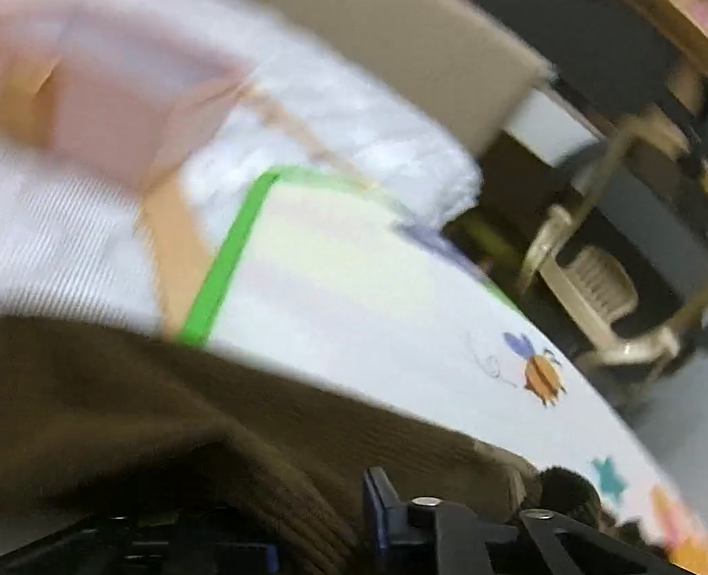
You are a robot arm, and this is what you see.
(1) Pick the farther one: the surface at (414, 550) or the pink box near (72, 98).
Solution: the pink box near (72, 98)
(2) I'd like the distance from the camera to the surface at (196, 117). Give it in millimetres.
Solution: 334 mm
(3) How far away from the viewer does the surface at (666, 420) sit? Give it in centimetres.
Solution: 128.6 cm
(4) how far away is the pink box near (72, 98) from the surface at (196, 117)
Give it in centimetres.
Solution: 9.9 cm
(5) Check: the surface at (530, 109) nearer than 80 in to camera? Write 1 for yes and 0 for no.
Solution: 1
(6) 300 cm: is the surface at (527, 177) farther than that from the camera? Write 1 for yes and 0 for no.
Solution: 0
